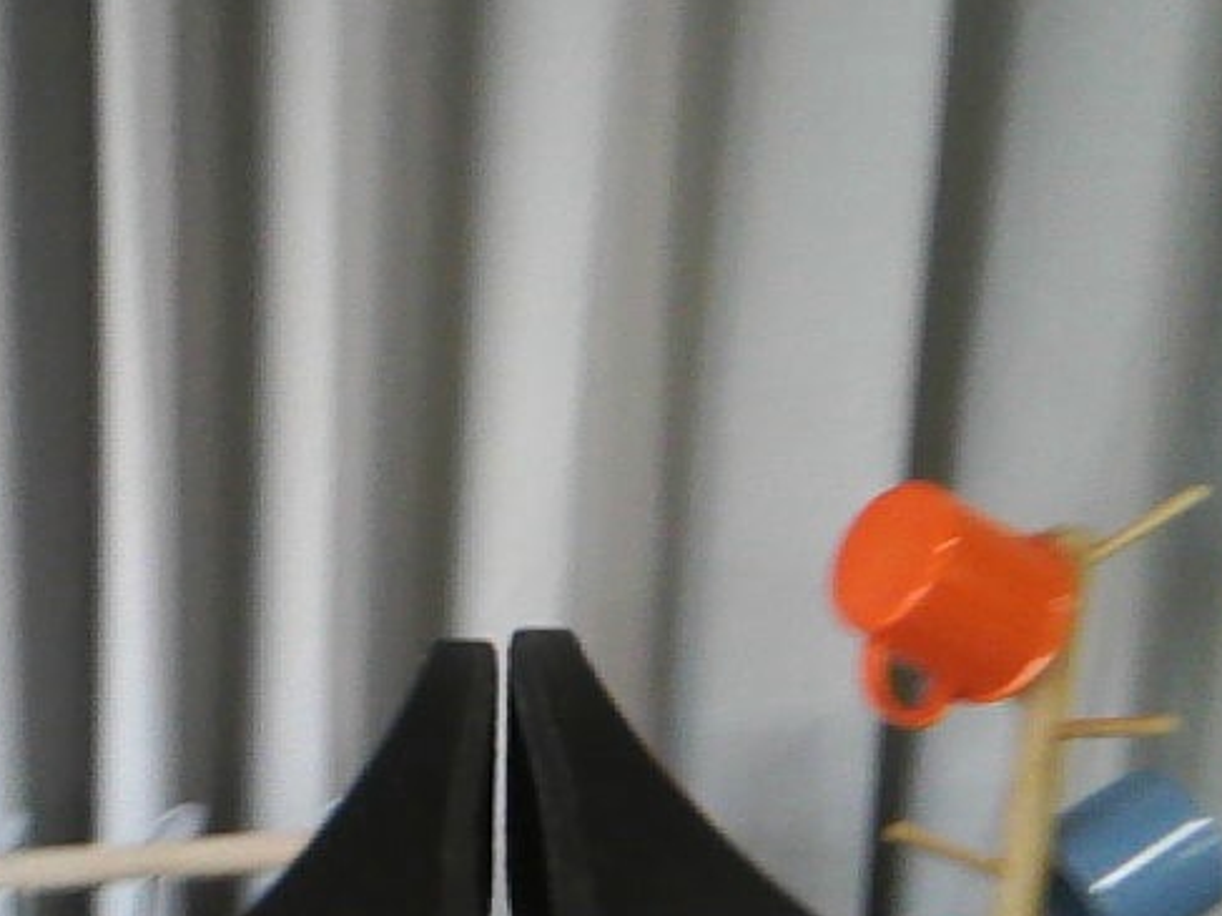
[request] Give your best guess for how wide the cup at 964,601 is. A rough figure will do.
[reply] ~0.09 m.
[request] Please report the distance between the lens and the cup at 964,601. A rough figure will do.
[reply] ~0.49 m.
